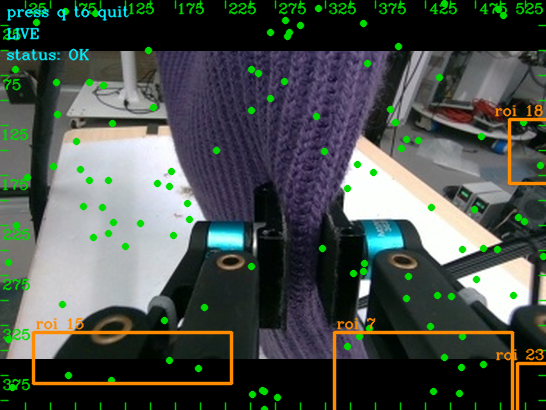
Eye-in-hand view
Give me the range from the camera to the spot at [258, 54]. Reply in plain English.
Somewhere near 8.6 cm.
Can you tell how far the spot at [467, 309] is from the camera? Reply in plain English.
6.2 cm, roughly.
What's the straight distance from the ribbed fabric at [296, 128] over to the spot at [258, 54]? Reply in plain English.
My estimate is 2.2 cm.
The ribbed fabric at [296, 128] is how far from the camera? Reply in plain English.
About 8.6 cm.
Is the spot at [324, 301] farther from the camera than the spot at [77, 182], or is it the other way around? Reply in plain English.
The spot at [77, 182], by depth.
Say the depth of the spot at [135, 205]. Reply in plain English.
Approximately 41.6 cm.
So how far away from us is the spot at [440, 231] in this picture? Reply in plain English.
The camera is 46.6 cm from the spot at [440, 231].
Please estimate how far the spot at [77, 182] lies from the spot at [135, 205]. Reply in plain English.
My estimate is 9.6 cm.
